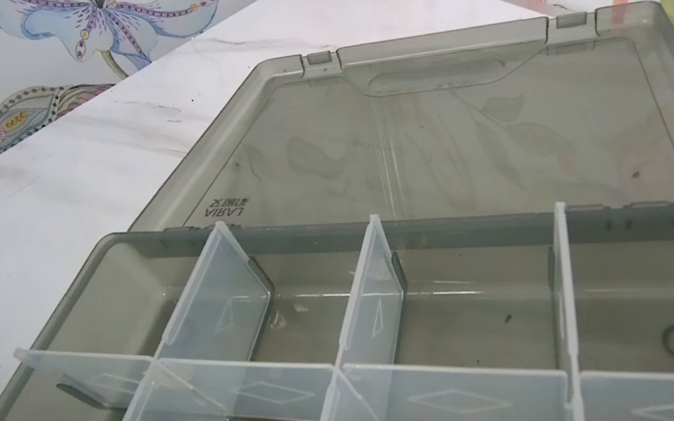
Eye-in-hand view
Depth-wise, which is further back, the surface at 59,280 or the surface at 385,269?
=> the surface at 59,280
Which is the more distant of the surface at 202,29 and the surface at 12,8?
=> the surface at 202,29
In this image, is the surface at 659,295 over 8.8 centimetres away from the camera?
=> yes
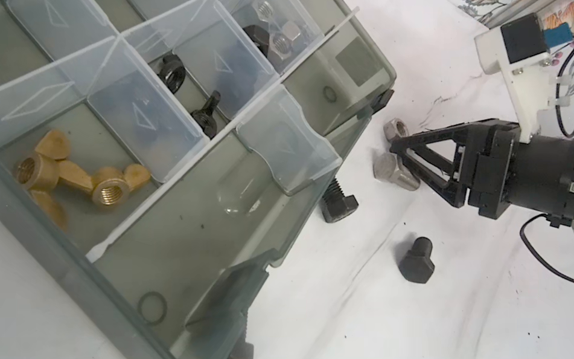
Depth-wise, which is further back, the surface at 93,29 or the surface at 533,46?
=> the surface at 533,46
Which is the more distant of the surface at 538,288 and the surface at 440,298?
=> the surface at 538,288
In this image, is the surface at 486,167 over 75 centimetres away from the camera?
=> no
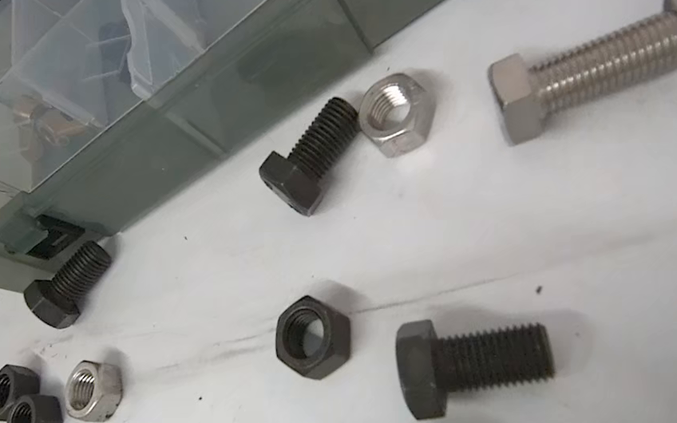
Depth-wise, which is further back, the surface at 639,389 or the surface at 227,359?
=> the surface at 227,359
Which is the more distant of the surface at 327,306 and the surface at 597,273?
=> the surface at 327,306
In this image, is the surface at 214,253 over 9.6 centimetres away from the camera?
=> yes
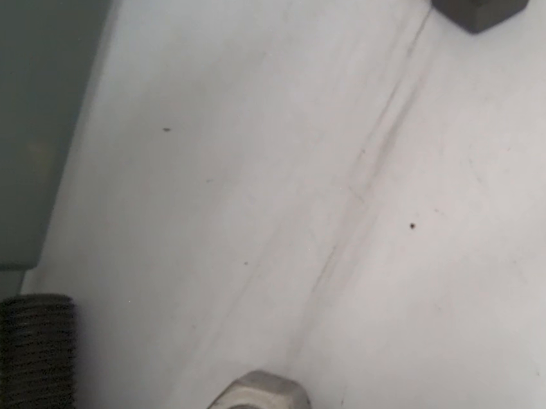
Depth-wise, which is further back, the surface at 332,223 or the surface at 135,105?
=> the surface at 135,105
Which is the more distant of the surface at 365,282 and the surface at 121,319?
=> the surface at 121,319
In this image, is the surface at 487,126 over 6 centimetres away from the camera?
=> yes
